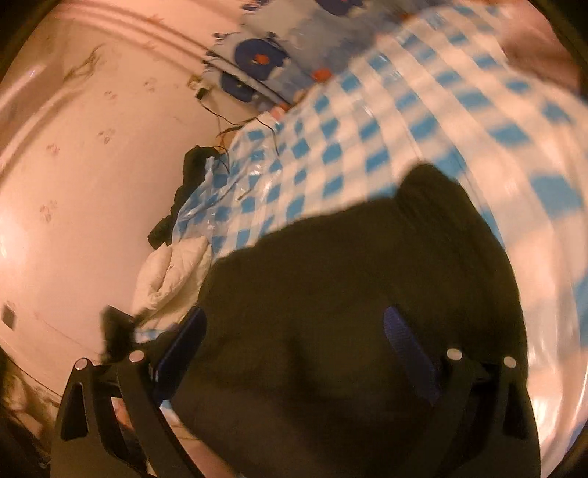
**Tell me how far it is between the black garment @ (187, 188) and the white padded jacket @ (173, 271). No need to be exact.**
Approximately 354 mm

**At what distance from the camera does point (351, 152) appear? No need to be exact.**
Approximately 464 mm

**How far does the camera sit from point (481, 187)? No need to be exact.**
Approximately 186 mm

**Quick one: depth of the black garment @ (187, 188)? No need to be exact.**
Approximately 795 mm

